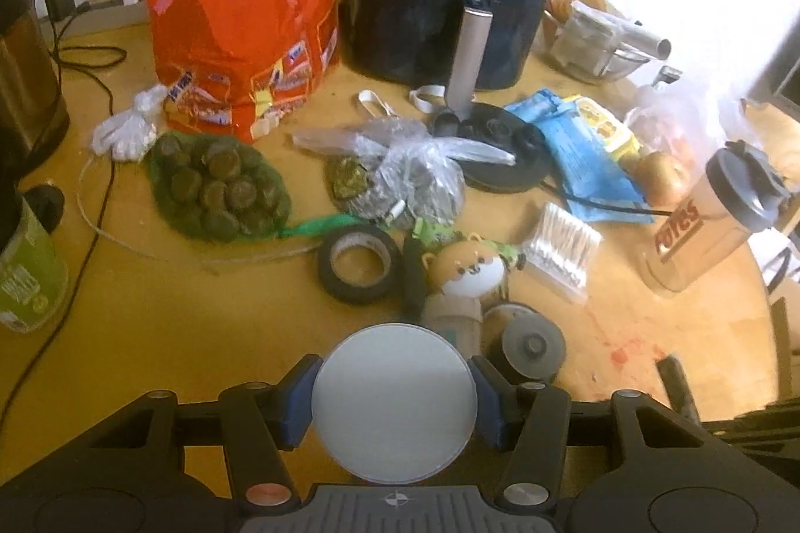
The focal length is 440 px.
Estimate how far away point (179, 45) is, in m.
0.304
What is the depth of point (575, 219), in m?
0.415
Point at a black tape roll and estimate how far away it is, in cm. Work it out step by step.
Position in the image: (358, 236)
Edge pixels: (318, 264), (400, 264)
Size in the image = 400 - 318 = 82 px
True size ≈ 6.7 cm
Depth = focal length × true size / size in the image = 440 × 6.7 / 82 = 36.0 cm
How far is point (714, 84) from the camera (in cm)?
42.7
